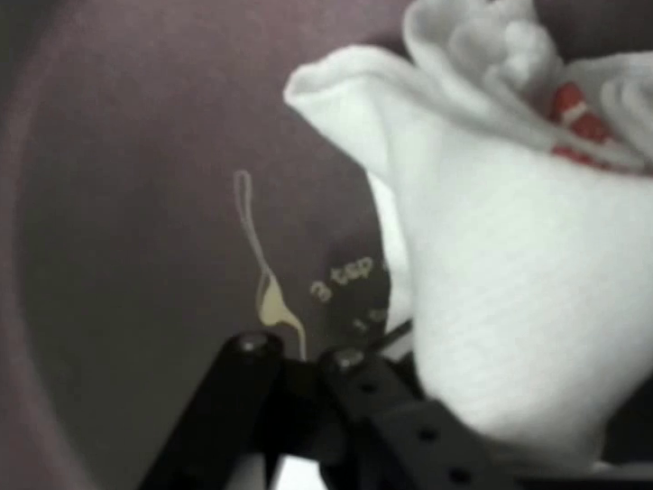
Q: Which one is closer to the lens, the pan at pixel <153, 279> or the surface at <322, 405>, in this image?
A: the surface at <322, 405>
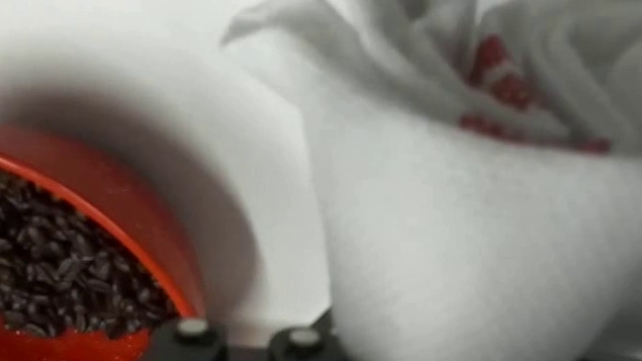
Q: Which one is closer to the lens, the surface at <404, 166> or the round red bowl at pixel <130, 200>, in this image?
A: the surface at <404, 166>
